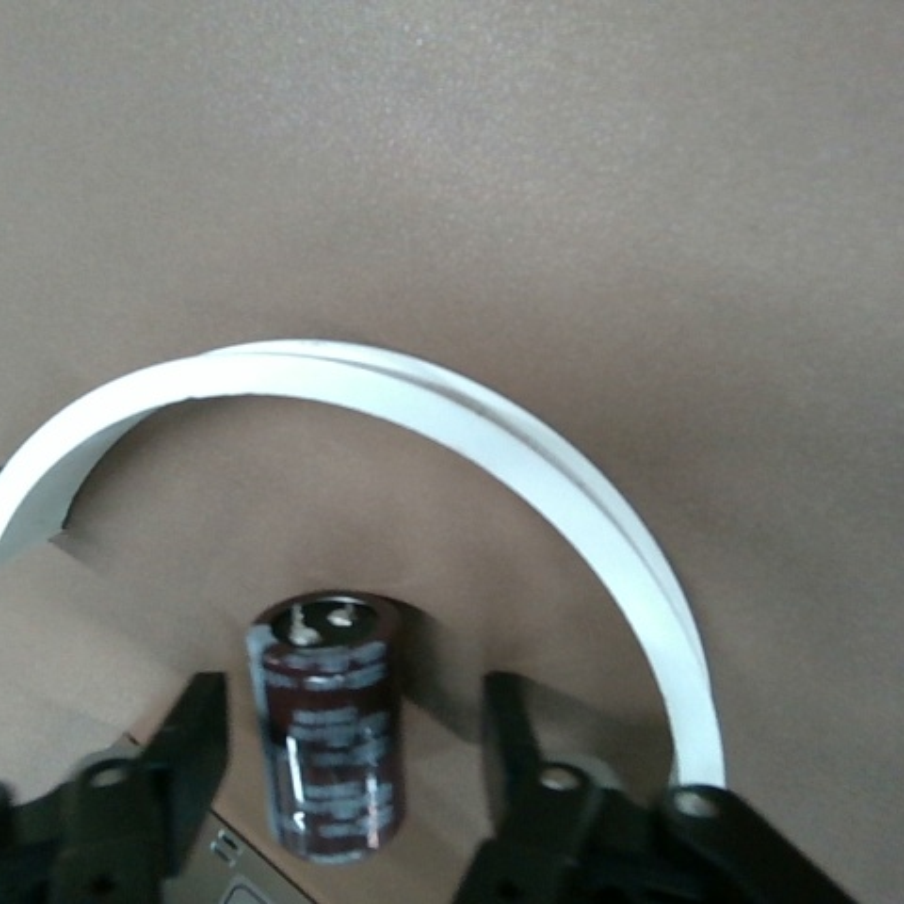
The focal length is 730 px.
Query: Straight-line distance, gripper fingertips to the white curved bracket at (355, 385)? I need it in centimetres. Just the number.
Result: 8.7
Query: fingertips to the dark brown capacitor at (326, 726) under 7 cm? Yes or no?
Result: yes
